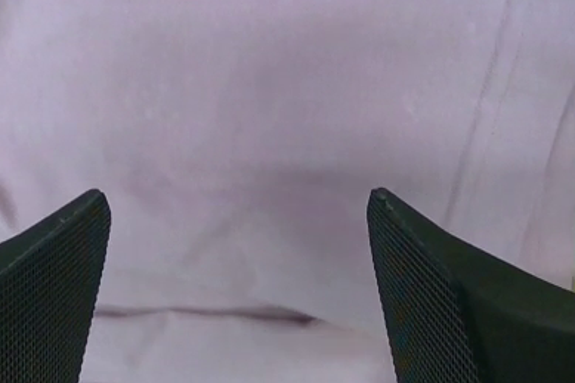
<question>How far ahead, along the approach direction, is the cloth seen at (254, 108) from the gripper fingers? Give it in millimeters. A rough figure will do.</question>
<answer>61</answer>
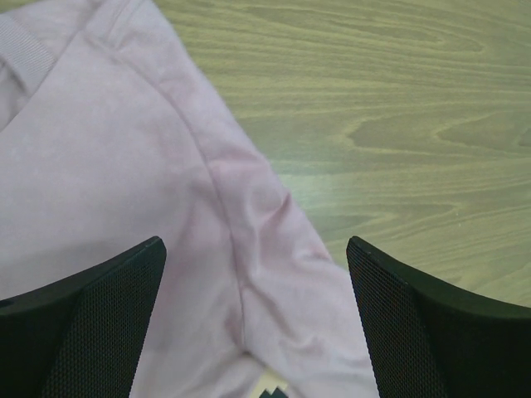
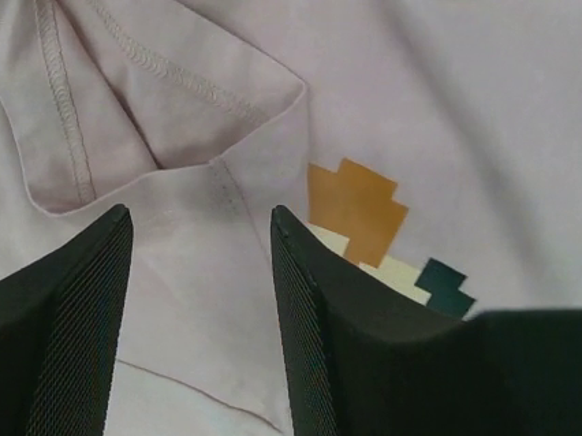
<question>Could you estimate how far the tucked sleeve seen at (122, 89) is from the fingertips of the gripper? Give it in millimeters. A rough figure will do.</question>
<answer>73</answer>
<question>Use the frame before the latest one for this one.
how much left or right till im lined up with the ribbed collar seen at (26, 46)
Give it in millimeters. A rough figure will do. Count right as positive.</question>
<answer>-131</answer>
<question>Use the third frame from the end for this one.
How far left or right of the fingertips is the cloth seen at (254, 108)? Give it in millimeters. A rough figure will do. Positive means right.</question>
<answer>5</answer>
